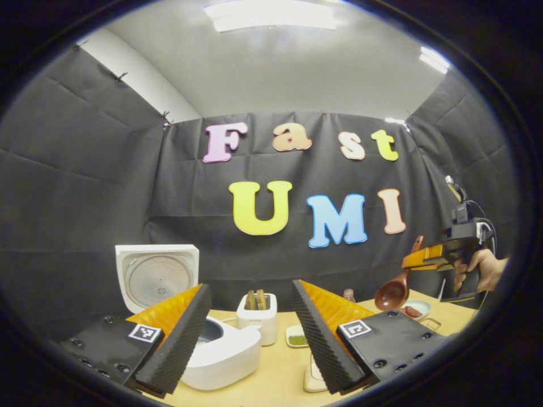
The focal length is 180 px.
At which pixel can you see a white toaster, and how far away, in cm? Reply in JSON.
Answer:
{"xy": [256, 317], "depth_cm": 47.6}

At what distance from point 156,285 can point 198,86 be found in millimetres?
2967

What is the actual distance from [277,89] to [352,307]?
2.844 m

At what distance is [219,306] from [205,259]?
0.331m

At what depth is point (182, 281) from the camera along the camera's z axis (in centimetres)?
47.1

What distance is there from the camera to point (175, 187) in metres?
1.012

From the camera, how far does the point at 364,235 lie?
3.085 ft

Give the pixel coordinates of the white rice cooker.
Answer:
(222, 353)

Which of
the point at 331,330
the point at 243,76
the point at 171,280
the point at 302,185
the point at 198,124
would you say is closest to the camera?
the point at 331,330

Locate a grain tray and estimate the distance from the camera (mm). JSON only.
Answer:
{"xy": [298, 338], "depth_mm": 499}

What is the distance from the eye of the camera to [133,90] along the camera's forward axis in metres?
0.714

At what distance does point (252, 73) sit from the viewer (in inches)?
73.25

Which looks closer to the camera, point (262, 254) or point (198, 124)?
point (262, 254)

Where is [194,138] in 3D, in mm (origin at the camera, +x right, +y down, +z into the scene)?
(-531, -536, 1122)

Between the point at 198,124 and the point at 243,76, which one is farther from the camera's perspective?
the point at 243,76

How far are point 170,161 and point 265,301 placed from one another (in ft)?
3.687

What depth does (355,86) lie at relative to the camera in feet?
5.905

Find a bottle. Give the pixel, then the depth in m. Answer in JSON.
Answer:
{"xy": [348, 294], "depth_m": 0.477}

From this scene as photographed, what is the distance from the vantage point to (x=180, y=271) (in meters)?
0.461

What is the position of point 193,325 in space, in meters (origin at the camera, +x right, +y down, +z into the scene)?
(-0.048, 0.093, 0.085)

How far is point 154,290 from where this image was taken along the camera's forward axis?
383 mm
